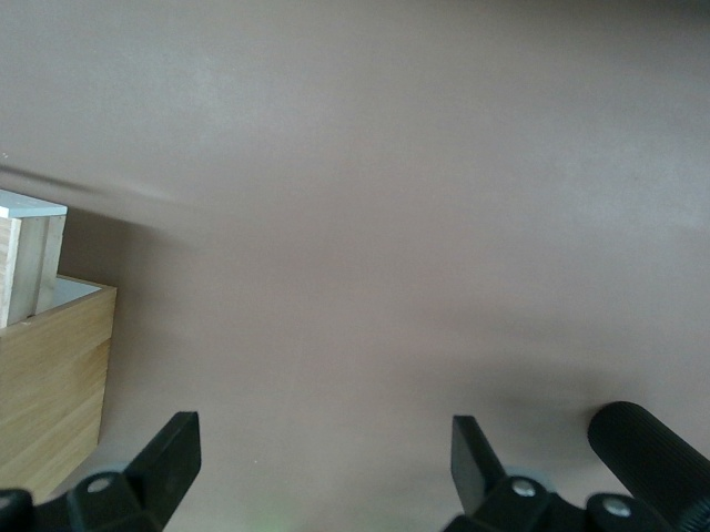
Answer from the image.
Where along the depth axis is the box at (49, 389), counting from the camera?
19.3 inches.
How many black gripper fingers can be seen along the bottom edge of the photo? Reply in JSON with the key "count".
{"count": 2}
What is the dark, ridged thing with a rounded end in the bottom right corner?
A black textured cylinder
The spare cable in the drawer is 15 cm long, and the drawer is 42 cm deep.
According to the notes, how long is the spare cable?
15 cm
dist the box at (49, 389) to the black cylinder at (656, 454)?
27.9 inches.
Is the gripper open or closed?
Open
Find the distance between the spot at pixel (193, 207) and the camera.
22.2 inches.
